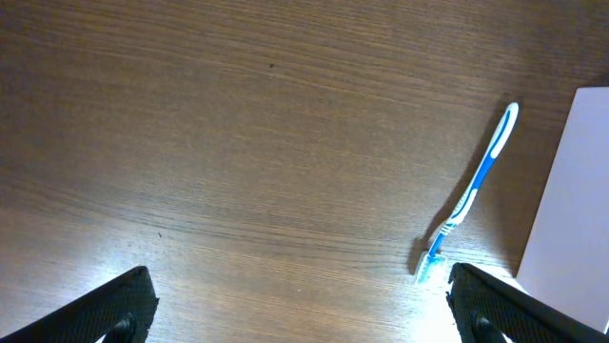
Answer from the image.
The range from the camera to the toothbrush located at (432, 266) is 31 centimeters.
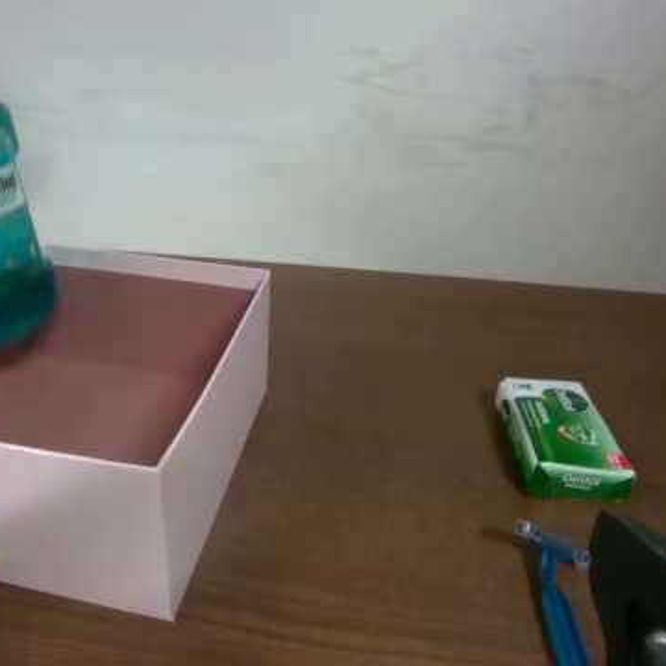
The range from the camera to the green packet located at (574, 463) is 33 centimeters.
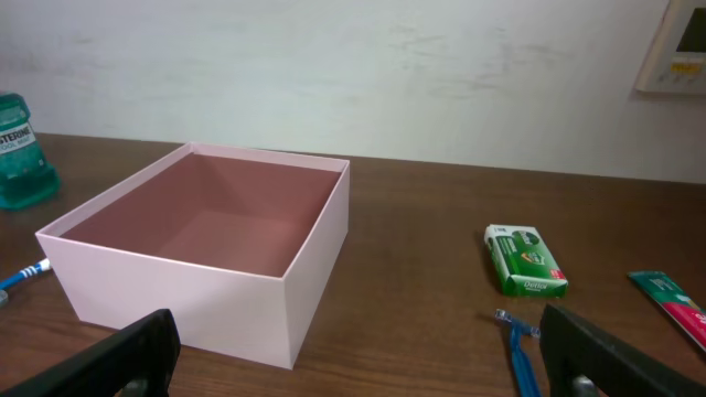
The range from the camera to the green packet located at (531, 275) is 33 centimeters.
